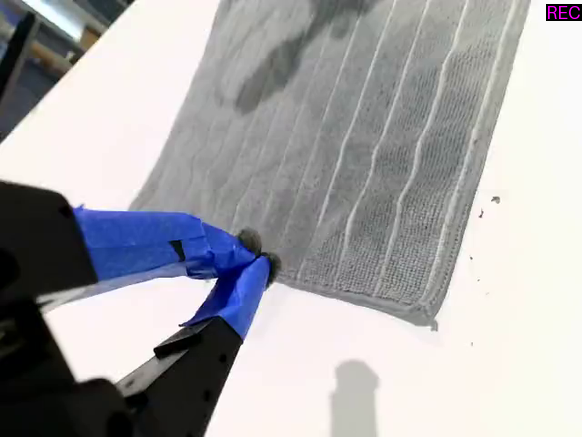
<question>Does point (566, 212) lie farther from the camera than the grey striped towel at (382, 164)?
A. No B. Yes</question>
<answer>A.</answer>
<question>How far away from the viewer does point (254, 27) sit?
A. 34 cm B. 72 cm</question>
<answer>A.</answer>
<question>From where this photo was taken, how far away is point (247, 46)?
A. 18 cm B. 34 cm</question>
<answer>B.</answer>
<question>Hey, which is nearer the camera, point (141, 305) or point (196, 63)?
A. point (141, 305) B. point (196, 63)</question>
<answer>A.</answer>
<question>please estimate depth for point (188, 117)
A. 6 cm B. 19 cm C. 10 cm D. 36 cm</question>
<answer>D.</answer>
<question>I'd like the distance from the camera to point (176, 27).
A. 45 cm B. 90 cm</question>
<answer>A.</answer>
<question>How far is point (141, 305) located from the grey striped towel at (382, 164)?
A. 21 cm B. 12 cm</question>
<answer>A.</answer>
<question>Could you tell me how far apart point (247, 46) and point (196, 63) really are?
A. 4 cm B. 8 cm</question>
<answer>B.</answer>
